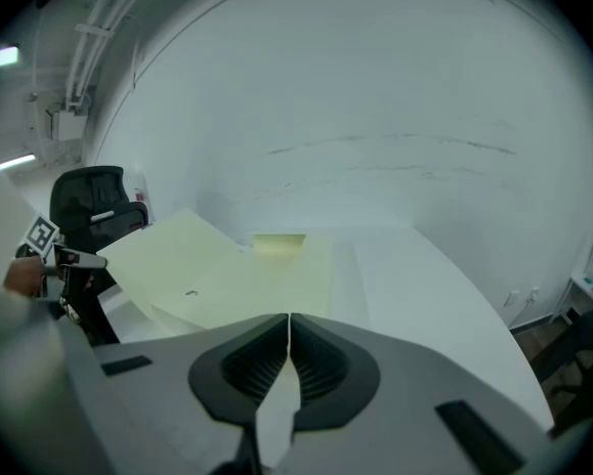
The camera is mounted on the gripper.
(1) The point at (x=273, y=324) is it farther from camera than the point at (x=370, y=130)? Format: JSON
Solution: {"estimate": false}
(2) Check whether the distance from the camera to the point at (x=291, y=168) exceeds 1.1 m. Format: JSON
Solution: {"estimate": false}
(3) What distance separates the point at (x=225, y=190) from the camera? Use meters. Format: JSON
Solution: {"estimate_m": 0.674}
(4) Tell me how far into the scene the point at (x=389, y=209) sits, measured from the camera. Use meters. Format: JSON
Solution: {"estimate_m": 0.499}
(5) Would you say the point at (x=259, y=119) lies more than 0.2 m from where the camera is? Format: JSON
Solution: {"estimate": true}
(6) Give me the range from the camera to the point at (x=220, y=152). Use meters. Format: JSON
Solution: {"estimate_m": 0.613}
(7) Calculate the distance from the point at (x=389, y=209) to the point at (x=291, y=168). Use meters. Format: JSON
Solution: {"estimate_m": 0.388}
